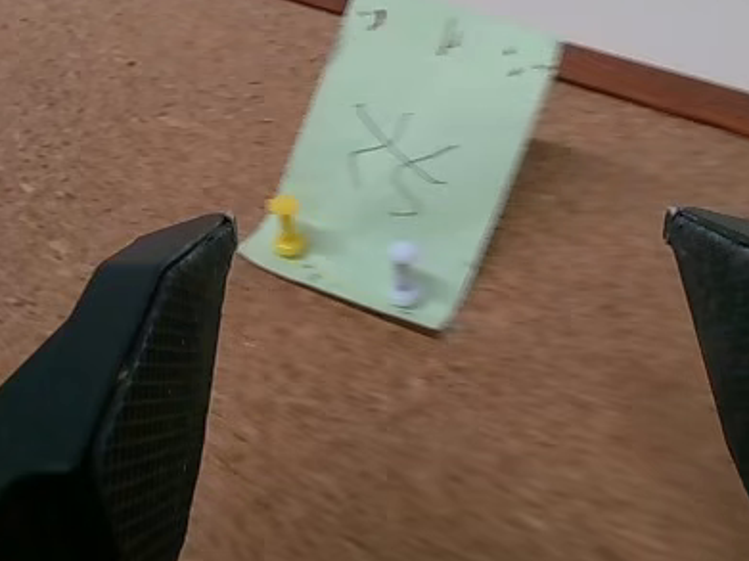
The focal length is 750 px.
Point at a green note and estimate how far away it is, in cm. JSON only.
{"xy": [416, 159], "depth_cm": 17.1}
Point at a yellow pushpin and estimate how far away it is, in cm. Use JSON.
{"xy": [286, 226], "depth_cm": 16.4}
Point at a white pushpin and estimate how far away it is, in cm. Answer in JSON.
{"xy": [405, 270], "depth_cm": 16.1}
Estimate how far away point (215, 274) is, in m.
0.09
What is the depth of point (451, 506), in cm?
12.4
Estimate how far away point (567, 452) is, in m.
0.13
